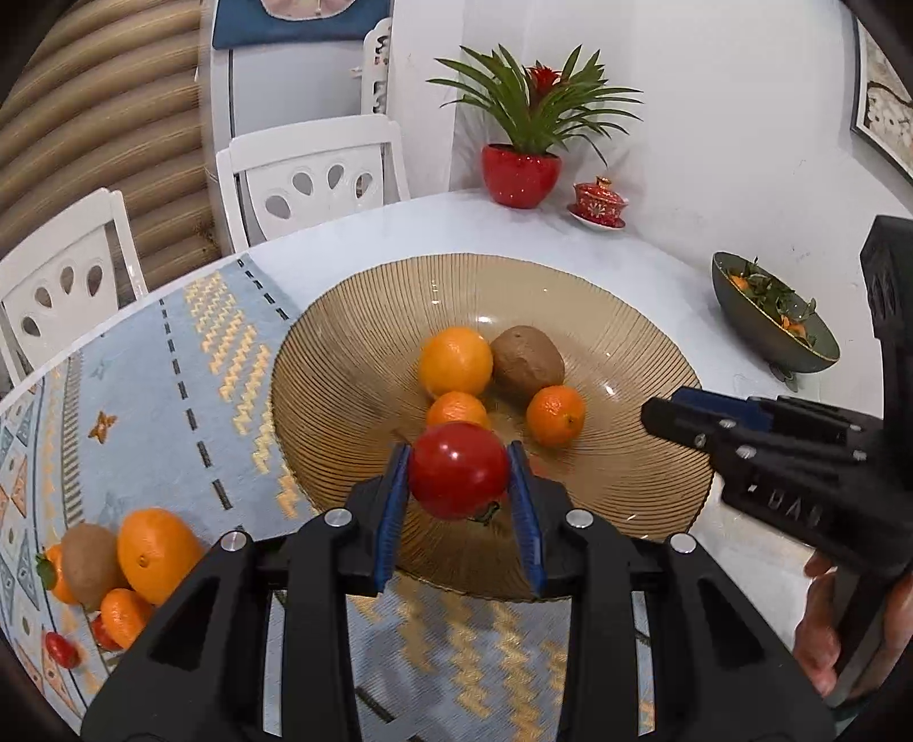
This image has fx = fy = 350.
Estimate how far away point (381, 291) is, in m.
0.27
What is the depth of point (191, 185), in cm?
106.9
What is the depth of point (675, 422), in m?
0.13
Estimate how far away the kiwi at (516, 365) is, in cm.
26.2
